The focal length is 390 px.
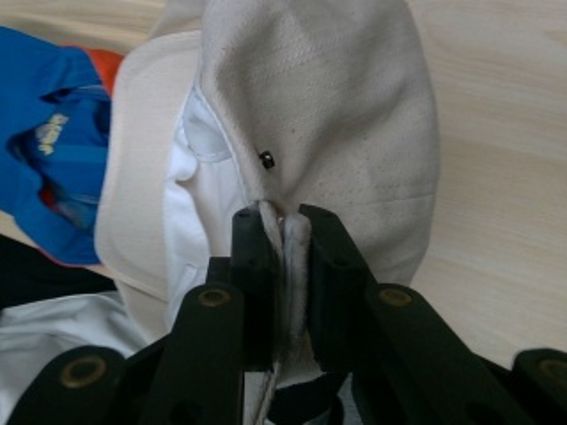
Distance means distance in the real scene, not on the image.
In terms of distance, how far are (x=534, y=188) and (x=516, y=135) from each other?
35 millimetres

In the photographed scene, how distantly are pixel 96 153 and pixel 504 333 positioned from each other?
324 mm

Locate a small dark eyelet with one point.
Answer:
[268, 160]

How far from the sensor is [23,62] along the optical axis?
1.014ft

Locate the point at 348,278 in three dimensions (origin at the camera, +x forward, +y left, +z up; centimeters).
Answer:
(7.5, -1.2, -1.3)

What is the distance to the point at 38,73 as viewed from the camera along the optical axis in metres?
0.30

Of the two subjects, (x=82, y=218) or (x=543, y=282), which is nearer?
(x=543, y=282)

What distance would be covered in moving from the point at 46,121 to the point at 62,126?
24 millimetres

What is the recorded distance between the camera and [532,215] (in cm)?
25.8

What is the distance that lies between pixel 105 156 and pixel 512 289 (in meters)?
0.31

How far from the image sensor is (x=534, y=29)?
24.2 cm

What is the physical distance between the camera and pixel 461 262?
0.894ft

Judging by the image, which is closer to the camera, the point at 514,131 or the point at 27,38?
the point at 514,131

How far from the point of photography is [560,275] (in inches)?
10.22

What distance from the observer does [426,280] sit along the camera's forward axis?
0.917 feet

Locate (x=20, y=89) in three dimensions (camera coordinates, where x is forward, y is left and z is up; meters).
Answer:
(0.323, 0.237, 0.111)

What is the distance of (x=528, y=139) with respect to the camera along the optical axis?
25.2cm
